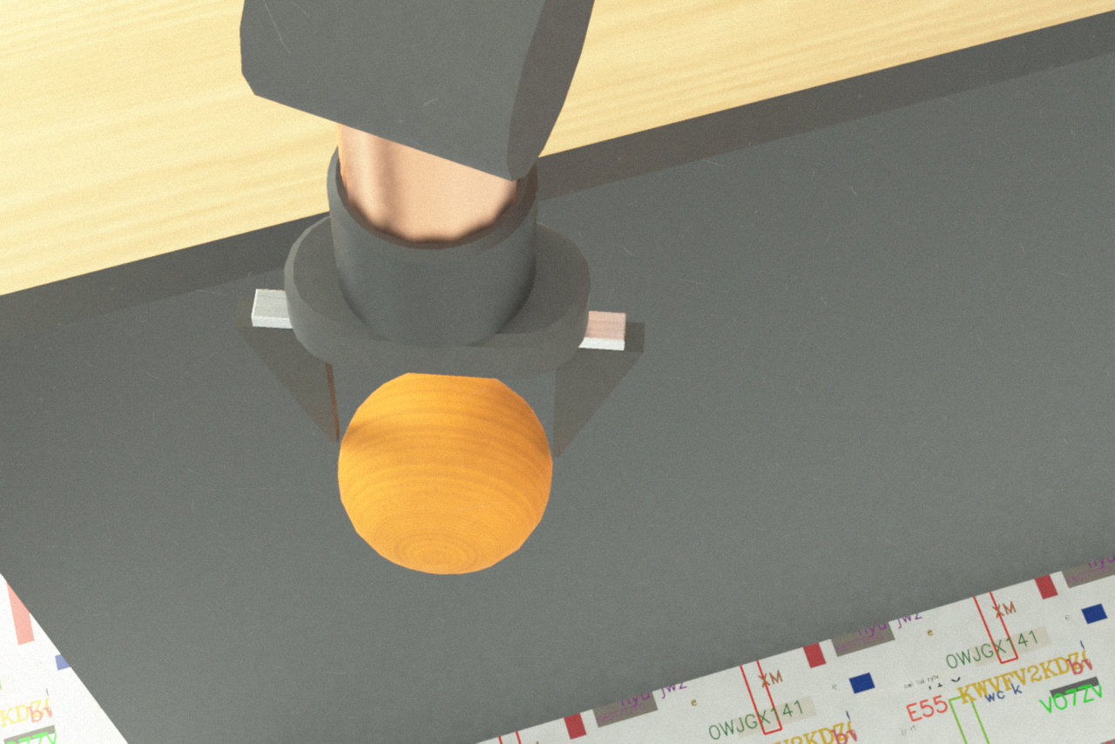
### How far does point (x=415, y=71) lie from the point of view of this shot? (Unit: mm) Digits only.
522

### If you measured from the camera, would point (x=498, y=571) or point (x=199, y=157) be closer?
point (x=199, y=157)

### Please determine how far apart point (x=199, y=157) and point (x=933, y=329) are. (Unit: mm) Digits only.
390

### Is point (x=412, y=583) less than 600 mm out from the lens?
No.

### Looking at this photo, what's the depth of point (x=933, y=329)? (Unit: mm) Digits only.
1038

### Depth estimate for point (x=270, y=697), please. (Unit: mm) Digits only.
1256

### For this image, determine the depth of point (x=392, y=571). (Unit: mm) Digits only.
1120

